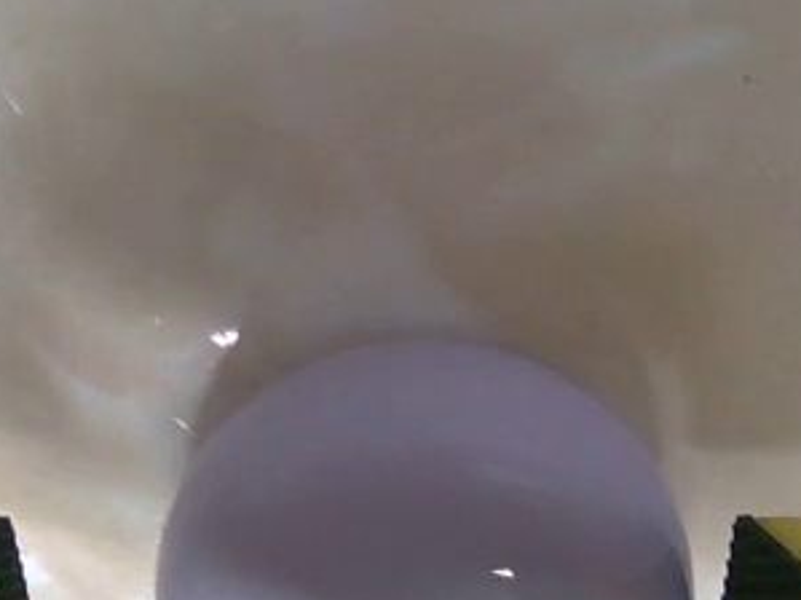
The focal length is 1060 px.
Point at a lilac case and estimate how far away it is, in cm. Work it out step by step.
Position in the image: (427, 577)
Opposite edges: (159, 570), (687, 570)
Size in the image = 687 - 159 = 528 px
True size ≈ 4.8 cm
Distance from the camera = focal length · true size / size in the image = 1060 · 4.8 / 528 = 9.6 cm
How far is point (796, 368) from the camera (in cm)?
10.2
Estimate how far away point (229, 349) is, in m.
0.103
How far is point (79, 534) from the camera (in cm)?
11.1
